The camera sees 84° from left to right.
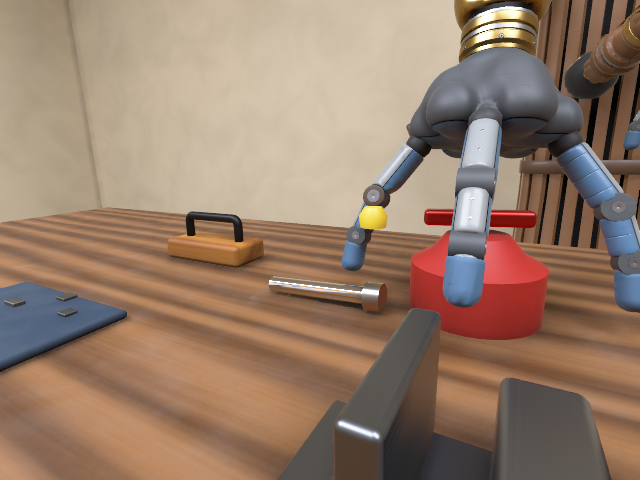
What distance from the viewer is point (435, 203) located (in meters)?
2.00

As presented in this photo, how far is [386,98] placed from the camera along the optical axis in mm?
2005

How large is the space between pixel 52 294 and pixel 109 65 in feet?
11.24

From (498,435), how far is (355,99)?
217.3cm

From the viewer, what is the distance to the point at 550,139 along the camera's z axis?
27.9cm

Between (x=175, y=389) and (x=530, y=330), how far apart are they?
10.19 inches

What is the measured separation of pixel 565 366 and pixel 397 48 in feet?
6.67

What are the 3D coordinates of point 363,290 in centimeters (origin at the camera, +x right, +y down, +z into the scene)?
(3.9, 4.5, 31.7)

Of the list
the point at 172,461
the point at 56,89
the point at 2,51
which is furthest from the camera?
the point at 56,89

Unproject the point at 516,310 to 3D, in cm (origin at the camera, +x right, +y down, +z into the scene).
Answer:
(14.7, 5.3, 26.7)

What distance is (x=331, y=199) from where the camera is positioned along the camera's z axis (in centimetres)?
230.4

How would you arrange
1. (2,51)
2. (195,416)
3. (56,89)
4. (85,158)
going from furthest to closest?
(85,158) → (56,89) → (2,51) → (195,416)

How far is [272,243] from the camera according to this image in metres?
0.58

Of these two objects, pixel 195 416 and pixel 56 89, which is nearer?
pixel 195 416

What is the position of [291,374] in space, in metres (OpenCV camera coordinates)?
(-0.019, 0.088, 0.234)

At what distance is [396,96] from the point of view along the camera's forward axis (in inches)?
77.83

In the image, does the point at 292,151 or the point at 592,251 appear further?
the point at 292,151

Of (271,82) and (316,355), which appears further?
(271,82)

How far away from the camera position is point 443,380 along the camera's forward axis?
225mm

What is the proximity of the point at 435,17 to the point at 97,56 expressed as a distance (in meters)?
2.83

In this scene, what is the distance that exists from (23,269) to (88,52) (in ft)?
11.57

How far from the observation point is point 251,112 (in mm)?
2451

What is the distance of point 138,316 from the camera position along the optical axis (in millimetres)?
325
